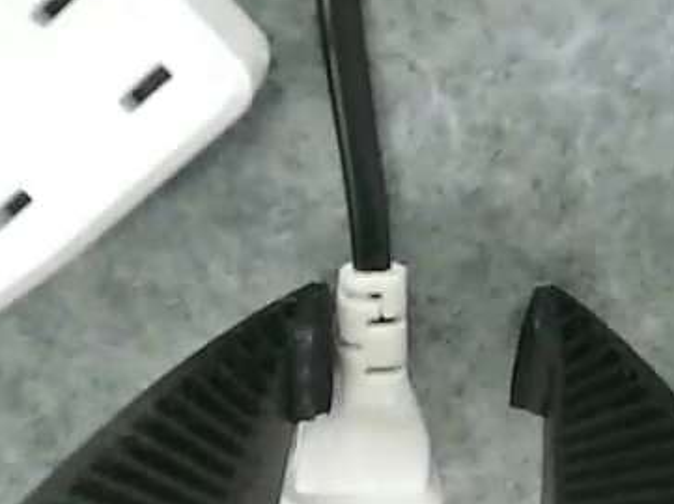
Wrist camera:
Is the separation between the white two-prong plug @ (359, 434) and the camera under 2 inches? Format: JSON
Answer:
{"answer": false}
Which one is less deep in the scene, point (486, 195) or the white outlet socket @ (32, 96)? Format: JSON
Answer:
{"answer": "white outlet socket @ (32, 96)"}
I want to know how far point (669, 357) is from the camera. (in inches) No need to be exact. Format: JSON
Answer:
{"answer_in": 5}
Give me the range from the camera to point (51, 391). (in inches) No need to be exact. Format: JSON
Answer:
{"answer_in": 5}
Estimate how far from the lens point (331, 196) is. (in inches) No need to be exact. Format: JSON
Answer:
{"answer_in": 5}
